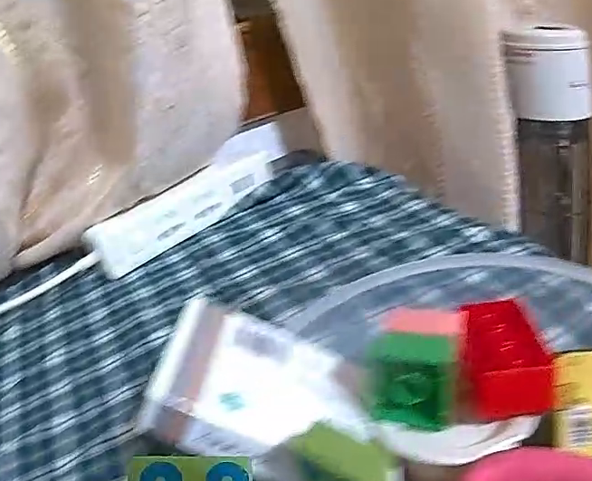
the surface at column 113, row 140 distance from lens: 484 millimetres.
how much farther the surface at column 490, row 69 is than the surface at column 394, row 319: 288 millimetres.
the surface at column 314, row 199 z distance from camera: 511 millimetres.
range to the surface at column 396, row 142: 622 millimetres.
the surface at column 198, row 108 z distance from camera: 457 millimetres.
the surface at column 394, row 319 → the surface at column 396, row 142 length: 429 millimetres.
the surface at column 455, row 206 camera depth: 608 millimetres.
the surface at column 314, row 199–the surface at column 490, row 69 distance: 224 millimetres.
